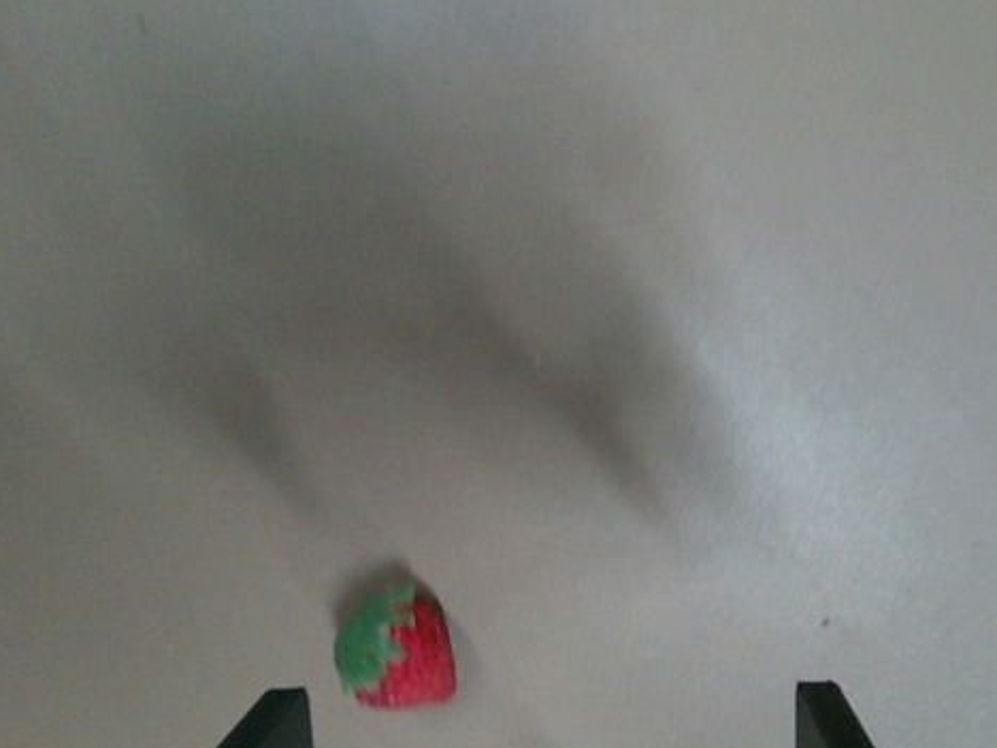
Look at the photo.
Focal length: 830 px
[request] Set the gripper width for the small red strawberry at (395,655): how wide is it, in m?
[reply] 0.030 m.
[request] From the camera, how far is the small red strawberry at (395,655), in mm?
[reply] 214 mm.
